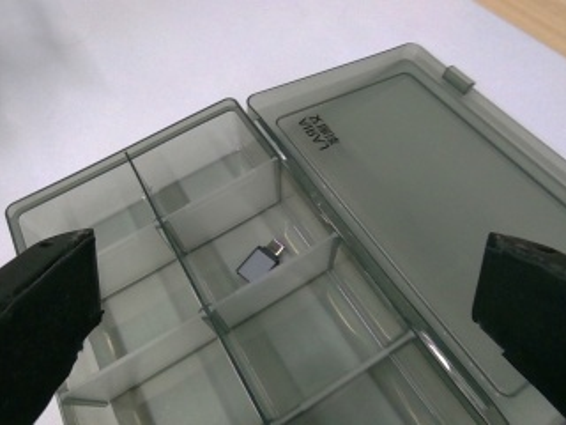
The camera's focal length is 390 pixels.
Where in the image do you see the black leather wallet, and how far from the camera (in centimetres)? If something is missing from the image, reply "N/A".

N/A

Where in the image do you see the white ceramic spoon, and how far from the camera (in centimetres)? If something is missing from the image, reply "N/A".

N/A

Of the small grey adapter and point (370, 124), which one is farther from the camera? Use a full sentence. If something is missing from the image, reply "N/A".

Between point (370, 124) and the small grey adapter, the more distant from the lens is point (370, 124).

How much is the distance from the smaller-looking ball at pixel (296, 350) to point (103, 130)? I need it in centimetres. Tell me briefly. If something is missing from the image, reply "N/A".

N/A

